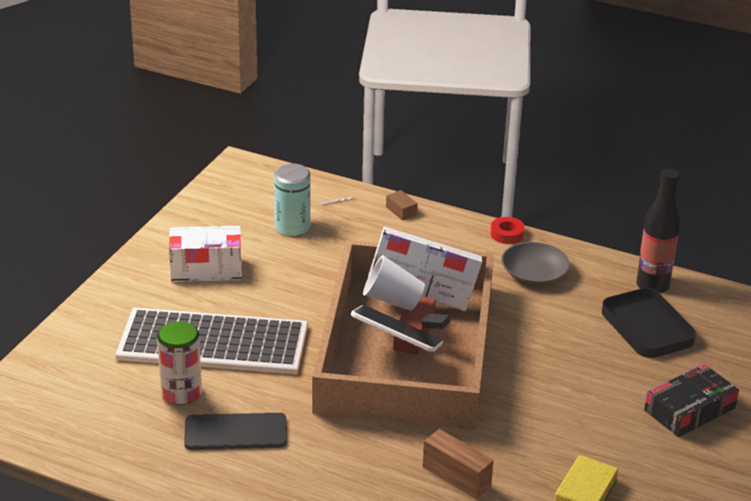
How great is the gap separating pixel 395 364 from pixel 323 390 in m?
0.177

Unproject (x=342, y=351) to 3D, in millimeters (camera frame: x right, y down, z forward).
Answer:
(-55, 168, 2588)

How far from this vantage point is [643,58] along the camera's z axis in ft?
16.760

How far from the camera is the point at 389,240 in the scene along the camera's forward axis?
2631mm

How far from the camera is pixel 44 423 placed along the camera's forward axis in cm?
242.8

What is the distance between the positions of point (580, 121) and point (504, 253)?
204.0 centimetres

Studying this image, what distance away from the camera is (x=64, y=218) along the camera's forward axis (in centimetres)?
425.5

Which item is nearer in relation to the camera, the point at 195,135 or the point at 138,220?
the point at 138,220

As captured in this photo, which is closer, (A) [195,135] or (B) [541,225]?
(B) [541,225]

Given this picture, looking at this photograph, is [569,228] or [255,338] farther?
[569,228]

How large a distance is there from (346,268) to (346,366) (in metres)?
0.191

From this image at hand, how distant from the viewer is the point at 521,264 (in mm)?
2804

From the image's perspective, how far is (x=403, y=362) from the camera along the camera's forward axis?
8.426ft

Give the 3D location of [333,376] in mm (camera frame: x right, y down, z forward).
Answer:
(-65, 195, 2423)

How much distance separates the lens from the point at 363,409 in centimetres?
244.5

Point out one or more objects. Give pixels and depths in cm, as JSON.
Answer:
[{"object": "phone", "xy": [235, 430], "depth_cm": 241.3}]

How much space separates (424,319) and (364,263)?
213mm

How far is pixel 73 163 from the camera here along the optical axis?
4.491m
